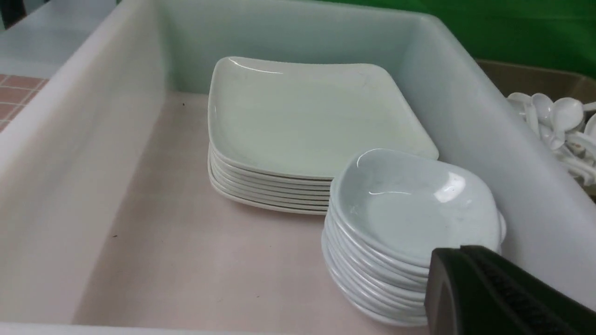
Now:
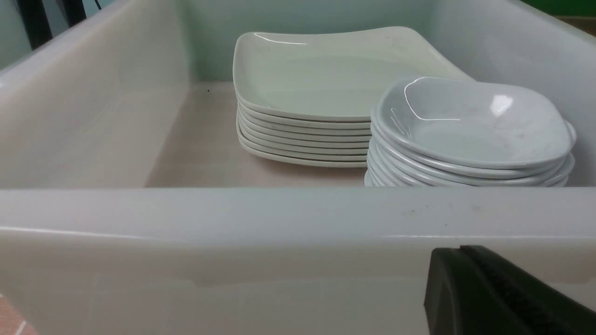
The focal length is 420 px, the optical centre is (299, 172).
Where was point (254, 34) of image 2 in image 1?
[232, 61]
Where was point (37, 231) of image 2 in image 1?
out of view
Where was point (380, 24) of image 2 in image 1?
[356, 58]
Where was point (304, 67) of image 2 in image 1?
[279, 98]
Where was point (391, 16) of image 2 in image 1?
[366, 53]
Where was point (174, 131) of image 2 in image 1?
[148, 154]
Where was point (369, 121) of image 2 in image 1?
[331, 179]
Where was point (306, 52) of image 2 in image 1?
[282, 81]
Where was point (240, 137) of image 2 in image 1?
[211, 177]
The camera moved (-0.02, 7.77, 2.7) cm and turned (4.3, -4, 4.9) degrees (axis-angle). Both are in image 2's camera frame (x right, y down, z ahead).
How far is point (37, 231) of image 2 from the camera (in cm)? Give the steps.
Match in image 1: out of view, so can't triangulate
Depth by eye ~ 13.4 cm
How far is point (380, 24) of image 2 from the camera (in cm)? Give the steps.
Match in image 1: (356, 58)
Lens distortion: small
With the camera's turn undone = (356, 58) rotated by (-4.3, 4, -4.9) degrees = (376, 85)
Parallax in y = 85 - 24 = 61 px
Pixels from centre = 85 - 172 = -87 px
Depth = (focal length * move down - pixels from centre * move ahead) / parallax = (420 * 7.77 - (-87) * 2.7) / 61 = (3263.4 - (-234.9)) / 61 = 3498.3 / 61 = 57.3 cm
